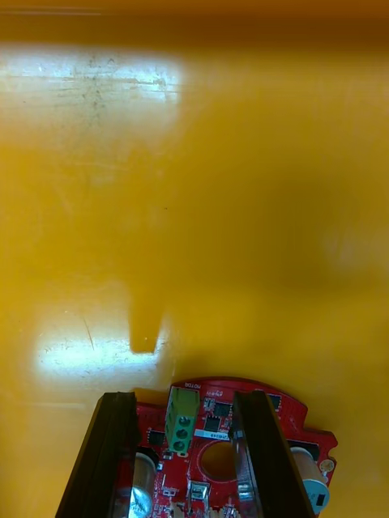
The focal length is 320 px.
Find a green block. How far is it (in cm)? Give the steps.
Position in the image: (183, 413)
Opposite edges: (174, 452), (186, 389)
Size in the image = √((186 − 174)² + (452 − 389)²) = 64 px
Physical size ≈ 2.3 cm
Distance from the camera = focal length × physical size ÷ size in the image = 320 × 2.3 ÷ 64 = 11.5 cm
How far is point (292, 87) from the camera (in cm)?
8.4
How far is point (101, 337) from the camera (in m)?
0.114
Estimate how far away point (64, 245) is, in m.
0.102
